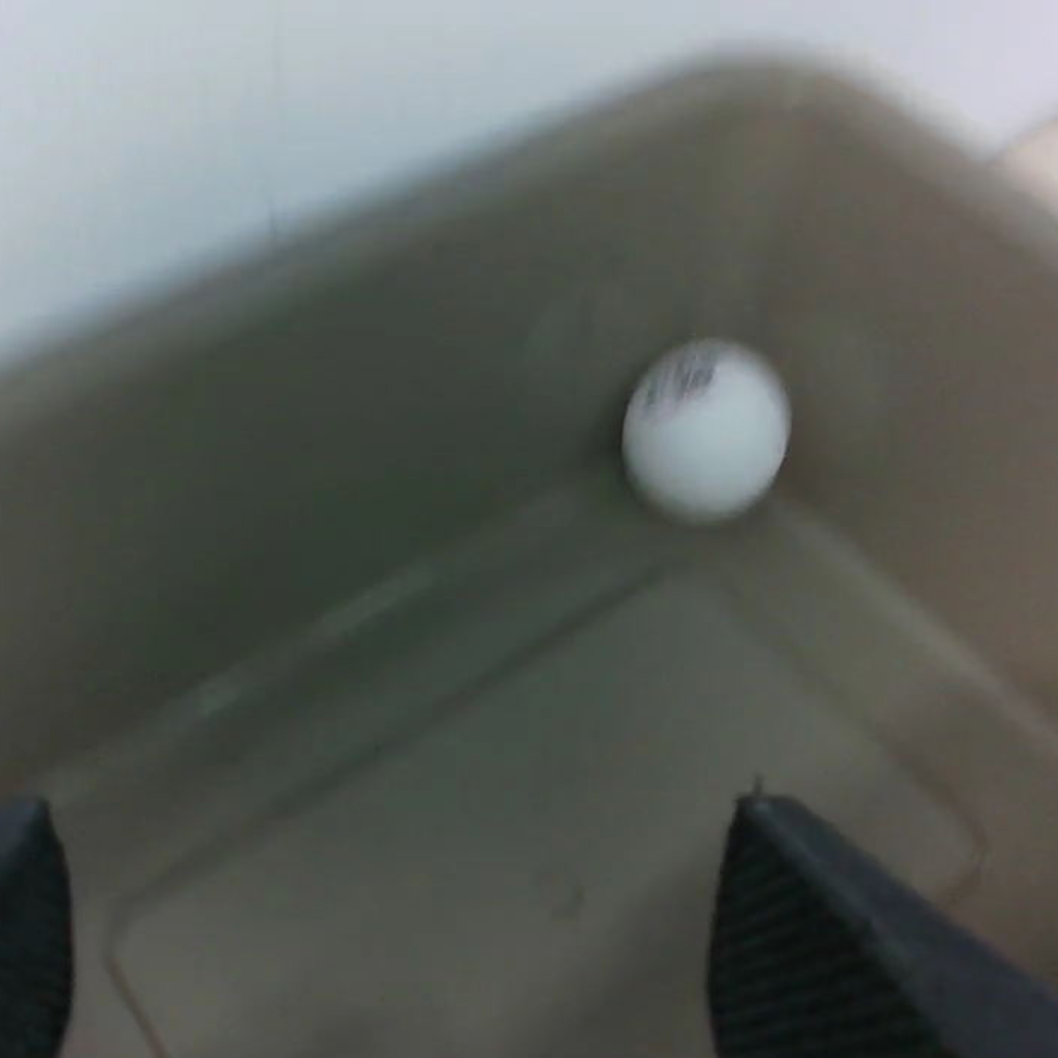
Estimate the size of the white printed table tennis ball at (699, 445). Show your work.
Actual size ≈ 4.8 cm
Edge pixels: (666, 512), (748, 348)
Size in pixels = √((748 − 666)² + (512 − 348)²) = 183 px
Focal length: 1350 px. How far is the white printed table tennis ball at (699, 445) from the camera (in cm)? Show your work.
Distance = focal length × actual size ÷ size in pixels = 1350 × 4.8 ÷ 183 = 35.4 cm
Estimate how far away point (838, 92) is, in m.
0.317
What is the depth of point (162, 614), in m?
0.287
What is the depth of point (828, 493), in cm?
36.0
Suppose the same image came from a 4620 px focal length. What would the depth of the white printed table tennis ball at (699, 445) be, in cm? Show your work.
Distance = focal length × actual size ÷ size in pixels = 4620 × 4.8 ÷ 183 = 121.2 cm
